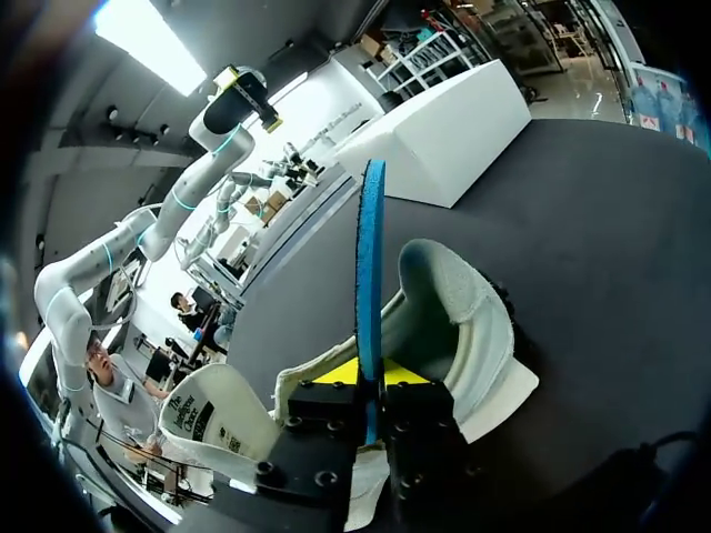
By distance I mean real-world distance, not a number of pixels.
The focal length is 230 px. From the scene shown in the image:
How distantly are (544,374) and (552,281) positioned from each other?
7.9 cm

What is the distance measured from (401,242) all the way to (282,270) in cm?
52.0

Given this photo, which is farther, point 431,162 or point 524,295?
point 431,162

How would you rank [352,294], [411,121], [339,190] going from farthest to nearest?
1. [339,190]
2. [352,294]
3. [411,121]

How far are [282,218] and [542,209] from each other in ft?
6.534

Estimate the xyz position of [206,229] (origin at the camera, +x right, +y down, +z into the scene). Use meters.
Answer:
(-1.232, -0.326, 1.390)

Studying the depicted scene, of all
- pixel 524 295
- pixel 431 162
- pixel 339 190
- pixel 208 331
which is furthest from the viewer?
pixel 208 331

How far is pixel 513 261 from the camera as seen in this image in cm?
19.4

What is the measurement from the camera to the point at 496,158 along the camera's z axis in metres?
0.316

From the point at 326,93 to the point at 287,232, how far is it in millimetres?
4094

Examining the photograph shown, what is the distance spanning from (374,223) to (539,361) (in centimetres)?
14.9

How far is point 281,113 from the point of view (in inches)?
137.13

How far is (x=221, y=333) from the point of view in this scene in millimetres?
2204

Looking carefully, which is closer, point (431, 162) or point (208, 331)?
point (431, 162)

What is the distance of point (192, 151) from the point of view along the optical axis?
3.133 m

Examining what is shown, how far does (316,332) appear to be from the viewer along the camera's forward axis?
0.351 metres

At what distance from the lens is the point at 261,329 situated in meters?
0.537

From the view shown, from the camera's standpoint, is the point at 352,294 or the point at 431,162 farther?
the point at 352,294

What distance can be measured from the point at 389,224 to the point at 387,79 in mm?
4980

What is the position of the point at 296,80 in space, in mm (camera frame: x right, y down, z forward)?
(-1484, -3750, 3201)

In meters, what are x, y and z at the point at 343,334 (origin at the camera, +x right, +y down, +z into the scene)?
(-0.038, 0.081, 0.300)

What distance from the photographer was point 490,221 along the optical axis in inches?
9.78

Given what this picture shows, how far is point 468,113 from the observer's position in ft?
0.864
